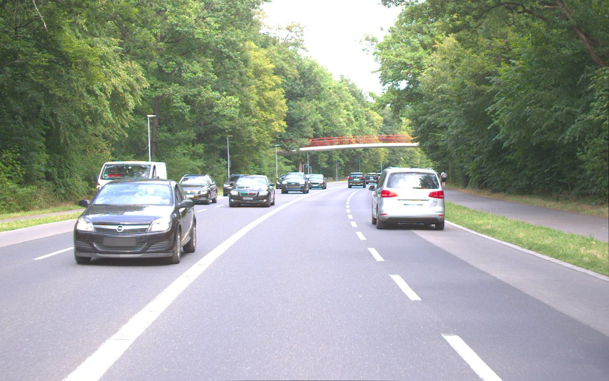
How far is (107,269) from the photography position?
17.3 m

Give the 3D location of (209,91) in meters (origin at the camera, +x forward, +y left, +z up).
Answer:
(74.39, 6.34, 6.49)

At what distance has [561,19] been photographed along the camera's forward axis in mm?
41163

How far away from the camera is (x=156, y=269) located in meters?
17.4

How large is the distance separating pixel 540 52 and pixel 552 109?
4850 mm

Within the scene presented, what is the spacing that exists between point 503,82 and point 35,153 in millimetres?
22433

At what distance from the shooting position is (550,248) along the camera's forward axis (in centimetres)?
2227

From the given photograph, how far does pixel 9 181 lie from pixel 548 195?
25398mm

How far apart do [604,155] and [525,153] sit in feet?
44.9

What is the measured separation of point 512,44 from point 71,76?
22.6 meters

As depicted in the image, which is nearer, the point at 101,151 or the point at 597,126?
the point at 597,126

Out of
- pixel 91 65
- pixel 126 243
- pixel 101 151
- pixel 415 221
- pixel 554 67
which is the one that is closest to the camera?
pixel 126 243

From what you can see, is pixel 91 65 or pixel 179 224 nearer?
pixel 179 224

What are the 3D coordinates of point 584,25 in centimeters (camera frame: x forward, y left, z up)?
(3798, -985, 559)

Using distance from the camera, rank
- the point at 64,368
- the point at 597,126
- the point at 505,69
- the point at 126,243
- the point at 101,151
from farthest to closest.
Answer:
1. the point at 101,151
2. the point at 505,69
3. the point at 597,126
4. the point at 126,243
5. the point at 64,368

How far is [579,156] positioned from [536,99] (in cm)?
312

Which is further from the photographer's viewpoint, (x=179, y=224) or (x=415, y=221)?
(x=415, y=221)

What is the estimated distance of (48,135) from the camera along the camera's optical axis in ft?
172

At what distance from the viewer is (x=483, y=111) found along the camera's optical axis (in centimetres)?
5629

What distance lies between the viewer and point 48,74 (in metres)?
47.9

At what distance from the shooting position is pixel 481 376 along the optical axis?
27.0ft

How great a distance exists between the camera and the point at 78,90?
55.9m

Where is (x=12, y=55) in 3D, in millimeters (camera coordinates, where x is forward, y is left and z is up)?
(49137, 13130, 5873)
